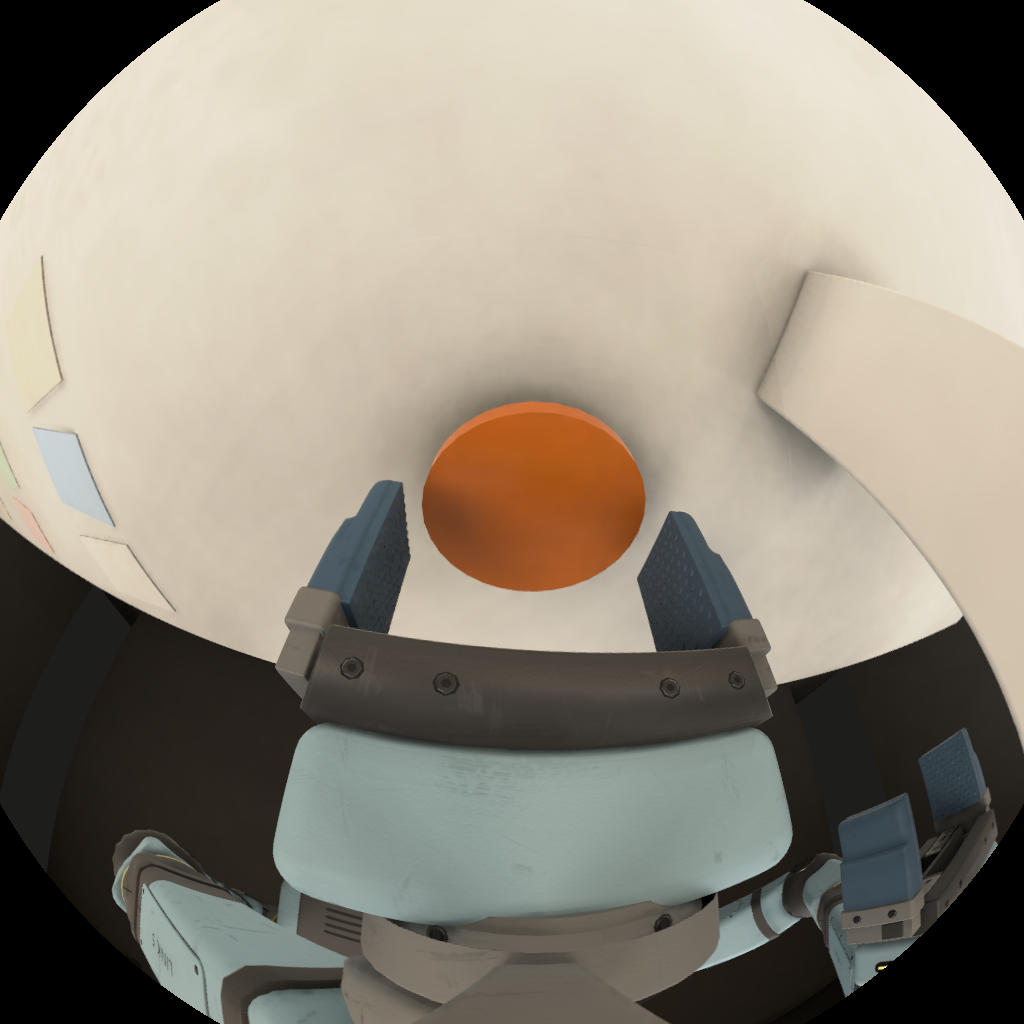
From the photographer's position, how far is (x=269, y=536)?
195 mm

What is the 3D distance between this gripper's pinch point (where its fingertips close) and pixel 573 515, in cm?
1.9

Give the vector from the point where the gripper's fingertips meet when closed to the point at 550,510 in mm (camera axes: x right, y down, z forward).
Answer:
(7, -10, 7)

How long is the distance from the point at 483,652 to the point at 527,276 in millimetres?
123

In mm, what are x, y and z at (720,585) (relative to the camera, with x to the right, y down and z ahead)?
(62, 22, 92)

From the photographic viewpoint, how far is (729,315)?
0.370 feet

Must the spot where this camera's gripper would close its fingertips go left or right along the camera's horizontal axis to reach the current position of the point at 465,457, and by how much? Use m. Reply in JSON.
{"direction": "left", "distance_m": 0.025}

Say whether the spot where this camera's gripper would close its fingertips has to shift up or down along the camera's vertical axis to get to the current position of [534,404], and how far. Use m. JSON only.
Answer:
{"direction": "up", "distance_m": 0.046}

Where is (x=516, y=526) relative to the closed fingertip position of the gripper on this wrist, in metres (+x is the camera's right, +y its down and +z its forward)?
(-0.006, -0.003, 0.012)

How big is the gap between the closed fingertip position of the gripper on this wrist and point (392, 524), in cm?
5.2

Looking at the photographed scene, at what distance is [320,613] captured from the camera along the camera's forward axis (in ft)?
0.23

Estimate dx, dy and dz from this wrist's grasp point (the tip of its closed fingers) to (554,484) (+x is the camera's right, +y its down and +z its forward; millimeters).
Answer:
(7, -19, -1)

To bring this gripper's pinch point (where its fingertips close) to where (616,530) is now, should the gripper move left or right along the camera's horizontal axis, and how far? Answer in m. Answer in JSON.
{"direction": "right", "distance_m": 0.035}

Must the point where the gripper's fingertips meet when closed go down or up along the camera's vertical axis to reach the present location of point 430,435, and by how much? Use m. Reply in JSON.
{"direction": "up", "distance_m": 0.043}

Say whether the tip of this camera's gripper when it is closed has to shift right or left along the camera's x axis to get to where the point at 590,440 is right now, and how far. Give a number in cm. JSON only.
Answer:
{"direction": "right", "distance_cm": 1.9}

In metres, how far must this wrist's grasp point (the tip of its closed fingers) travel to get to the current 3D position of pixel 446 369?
0.07

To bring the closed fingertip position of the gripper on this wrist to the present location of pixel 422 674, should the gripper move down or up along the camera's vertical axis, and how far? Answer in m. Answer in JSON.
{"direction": "down", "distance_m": 0.020}

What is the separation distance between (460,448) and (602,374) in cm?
6.6

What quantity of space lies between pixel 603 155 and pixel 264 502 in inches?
9.48

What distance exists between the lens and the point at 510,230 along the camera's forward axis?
0.10 m
